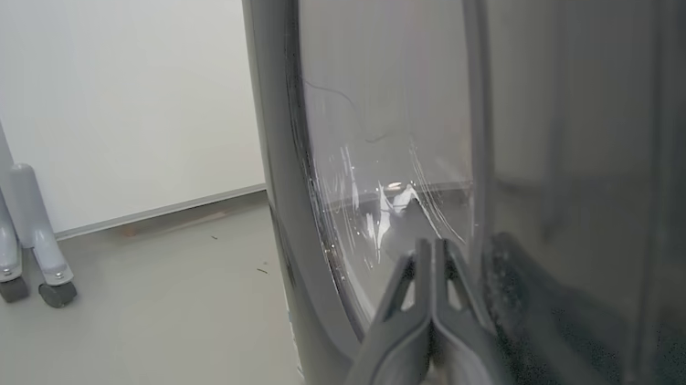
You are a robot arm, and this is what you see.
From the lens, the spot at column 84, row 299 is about 87.3 cm away.
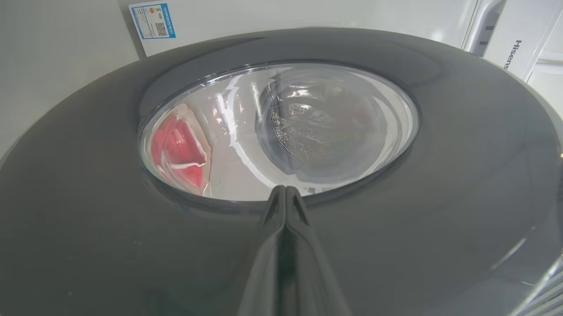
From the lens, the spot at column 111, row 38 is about 43.1 cm away.
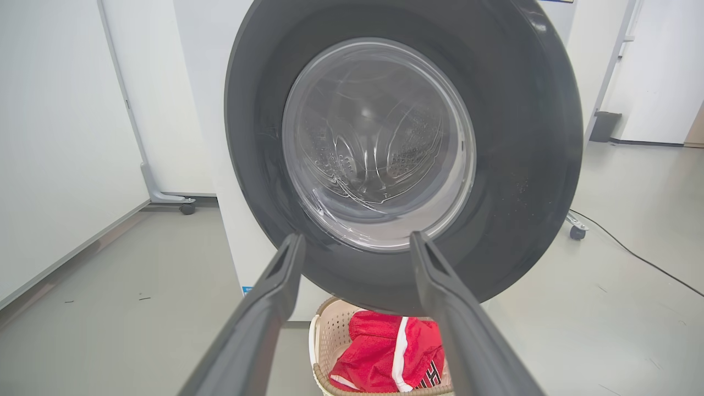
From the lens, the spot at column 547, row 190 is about 23.6 cm away.
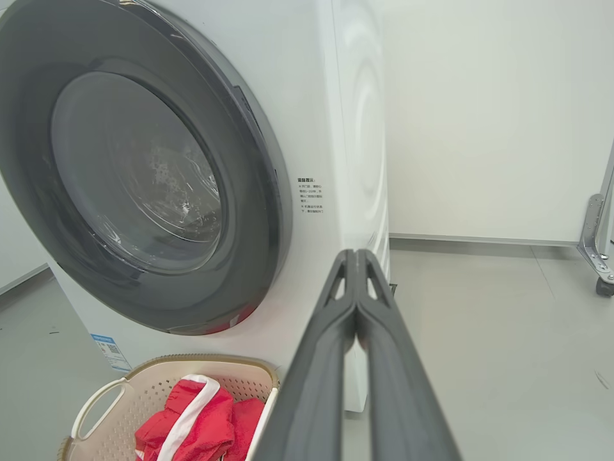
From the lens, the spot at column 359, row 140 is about 42.9 cm away.
